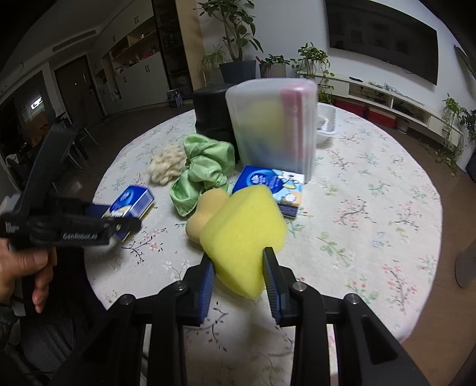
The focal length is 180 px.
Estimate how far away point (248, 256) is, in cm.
10.7
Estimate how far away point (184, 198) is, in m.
0.191
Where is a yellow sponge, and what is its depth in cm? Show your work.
Pixel: (250, 223)
Edges: (222, 282), (267, 187)
Size in the image = sqrt((267 - 222)^2 + (282 - 187)^2) = 105 px
True size: about 7.2 cm
Depth = focal length * true size / size in the image = 180 * 7.2 / 105 = 12.3 cm
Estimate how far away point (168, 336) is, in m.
0.047
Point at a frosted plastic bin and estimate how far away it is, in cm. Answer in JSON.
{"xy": [273, 114], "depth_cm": 17.3}
